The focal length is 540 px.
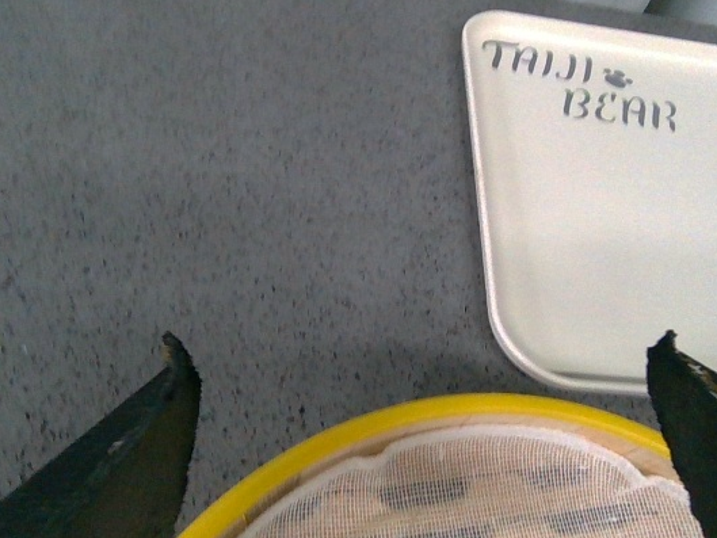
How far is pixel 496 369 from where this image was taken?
233mm

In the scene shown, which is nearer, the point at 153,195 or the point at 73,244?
the point at 73,244

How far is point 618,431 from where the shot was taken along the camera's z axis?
15.8 centimetres

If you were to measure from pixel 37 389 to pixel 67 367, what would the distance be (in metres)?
0.01

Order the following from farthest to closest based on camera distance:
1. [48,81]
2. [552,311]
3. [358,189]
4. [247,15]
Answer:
[247,15], [48,81], [358,189], [552,311]

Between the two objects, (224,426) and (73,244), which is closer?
(224,426)

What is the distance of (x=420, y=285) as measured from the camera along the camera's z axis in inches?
9.90

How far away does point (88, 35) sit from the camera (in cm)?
33.0

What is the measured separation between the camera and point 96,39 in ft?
1.08

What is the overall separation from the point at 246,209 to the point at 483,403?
15.8cm

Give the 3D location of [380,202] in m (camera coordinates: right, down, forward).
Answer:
(0.011, -0.034, 0.276)

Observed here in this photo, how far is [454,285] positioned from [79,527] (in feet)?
0.68

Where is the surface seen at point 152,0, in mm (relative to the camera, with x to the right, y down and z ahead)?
(-139, -181, 360)

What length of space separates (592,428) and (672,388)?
0.260 ft

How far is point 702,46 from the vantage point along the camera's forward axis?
407 mm

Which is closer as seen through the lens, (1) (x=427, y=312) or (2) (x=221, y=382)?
(2) (x=221, y=382)

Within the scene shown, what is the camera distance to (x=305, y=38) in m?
0.36

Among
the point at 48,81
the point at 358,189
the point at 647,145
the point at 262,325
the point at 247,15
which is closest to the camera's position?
the point at 262,325

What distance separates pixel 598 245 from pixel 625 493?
0.14 m

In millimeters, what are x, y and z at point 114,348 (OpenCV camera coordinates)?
(-97, 32, 217)

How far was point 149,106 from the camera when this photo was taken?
301mm

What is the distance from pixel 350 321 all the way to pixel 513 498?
97 millimetres

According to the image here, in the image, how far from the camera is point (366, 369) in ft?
0.74
